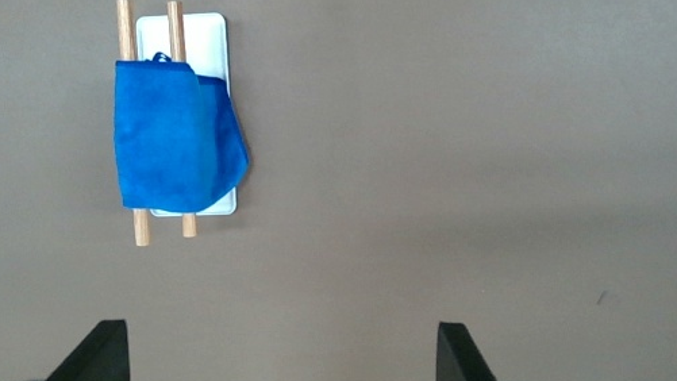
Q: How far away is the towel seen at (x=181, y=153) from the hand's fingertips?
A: Measured from the fingertips, the towel seen at (x=181, y=153) is 385 millimeters away.
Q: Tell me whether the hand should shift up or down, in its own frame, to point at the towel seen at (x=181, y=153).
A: To aim directly at the towel seen at (x=181, y=153), the end effector must shift, in its own frame, up.
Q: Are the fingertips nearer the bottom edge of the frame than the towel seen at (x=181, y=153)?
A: Yes.
